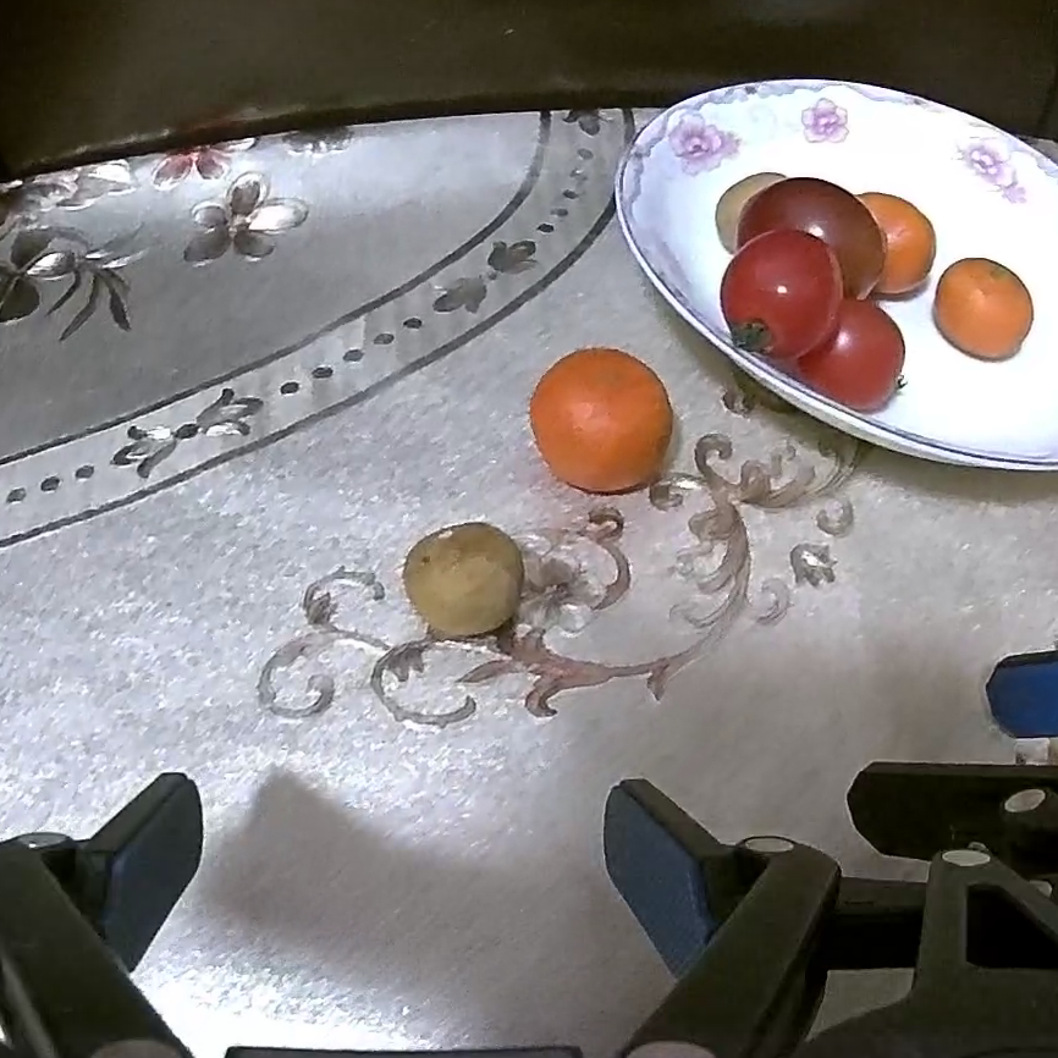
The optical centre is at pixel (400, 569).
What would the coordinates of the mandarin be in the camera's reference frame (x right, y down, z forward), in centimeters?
(4.6, -3.6, 20.3)

